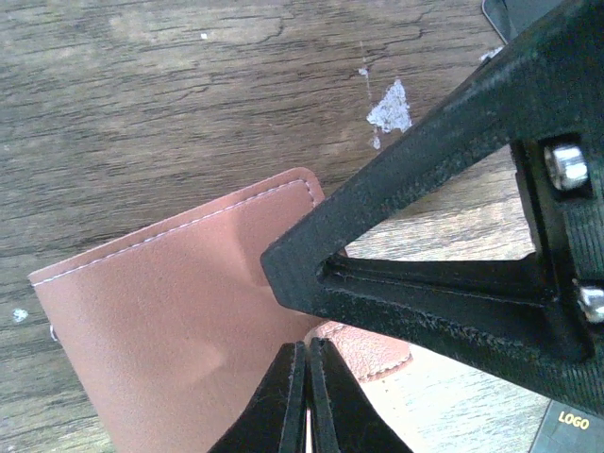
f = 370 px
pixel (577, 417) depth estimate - 145 millimeters.
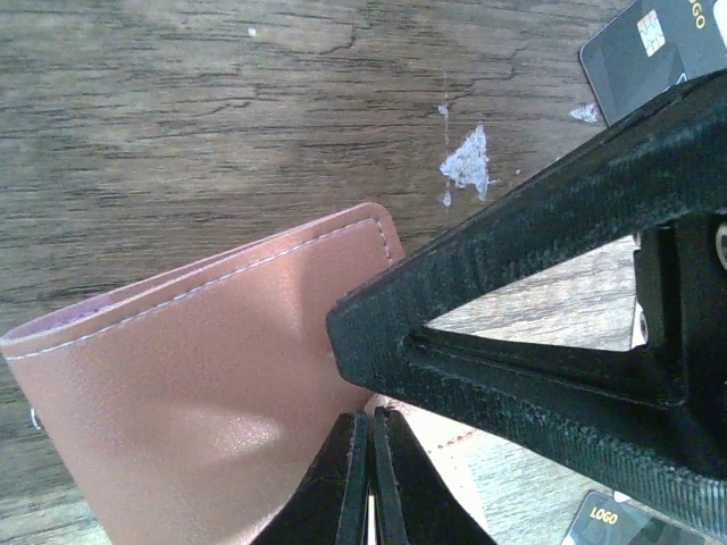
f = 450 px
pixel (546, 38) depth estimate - 119 millimeters.
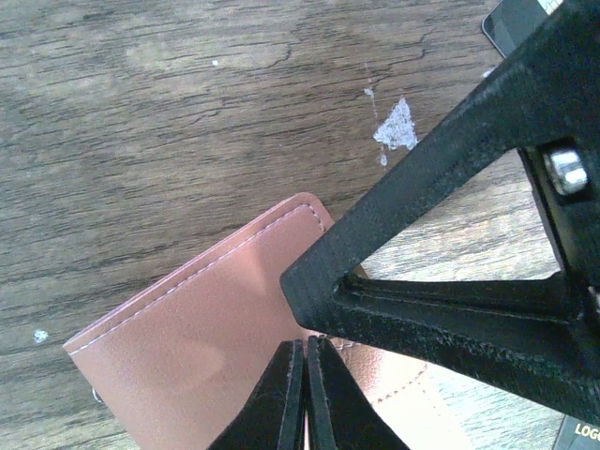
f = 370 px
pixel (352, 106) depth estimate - 116 millimeters.
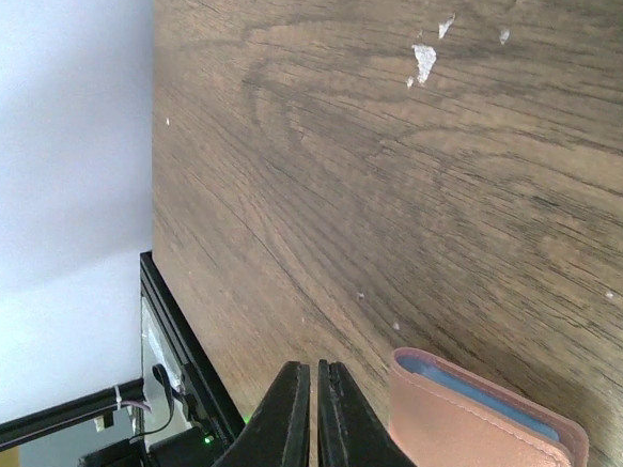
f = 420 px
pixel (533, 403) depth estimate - 145 millimeters.
